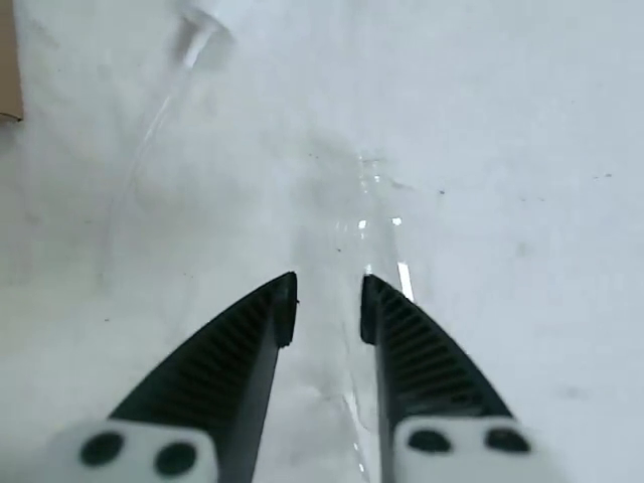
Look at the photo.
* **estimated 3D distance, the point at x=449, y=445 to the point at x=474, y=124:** 18 centimeters
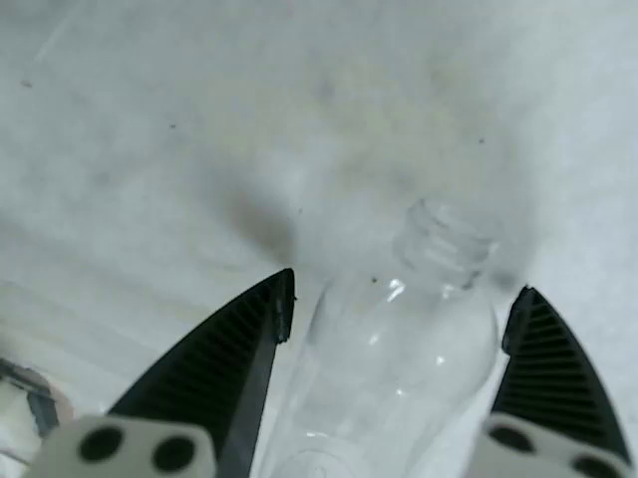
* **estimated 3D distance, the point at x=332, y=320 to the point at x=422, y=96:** 8 centimeters
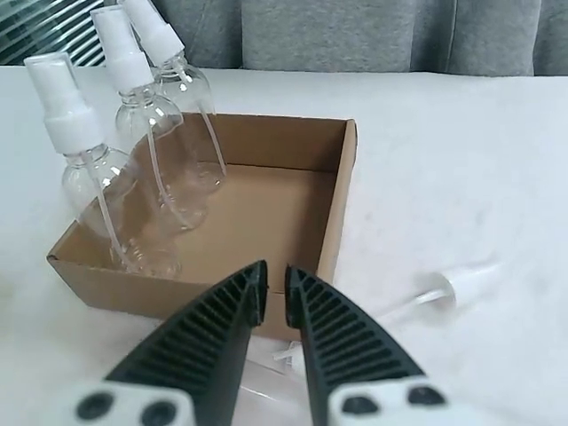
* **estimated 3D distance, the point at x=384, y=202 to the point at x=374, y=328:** 24 centimeters
